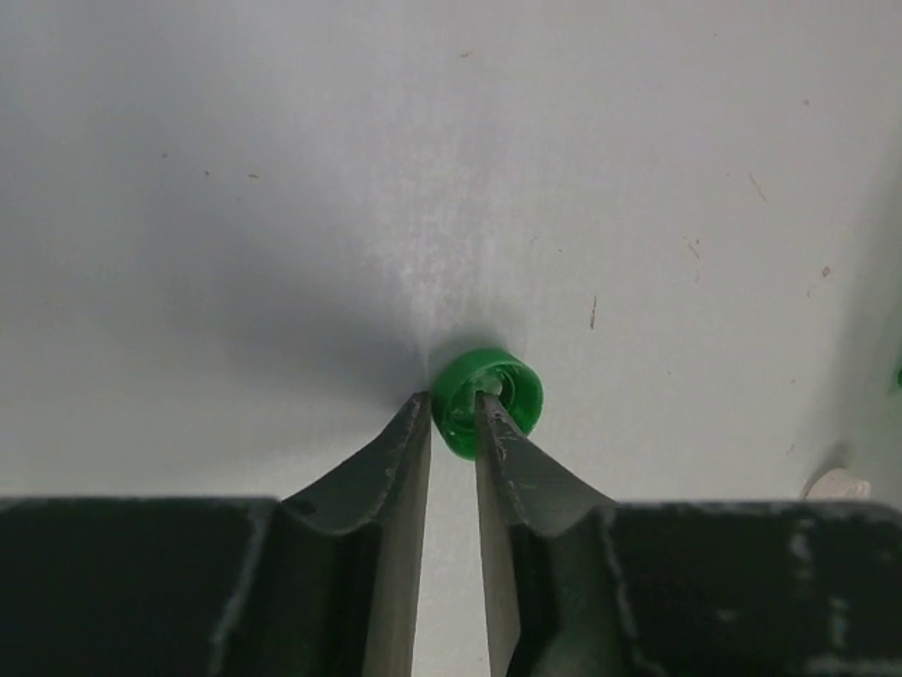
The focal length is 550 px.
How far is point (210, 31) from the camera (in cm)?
9.9
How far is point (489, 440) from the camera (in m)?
0.11
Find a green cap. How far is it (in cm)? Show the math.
Location: (486, 370)
Endpoints: (436, 421), (536, 375)
Span in pixels = sqrt((536 - 436)**2 + (421 - 375)**2) = 110 px
Physical span ~ 3.0 cm
Distance from the camera = focal length * physical span / span in pixels = 550 * 3.0 / 110 = 15.0 cm
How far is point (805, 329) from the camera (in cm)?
21.1
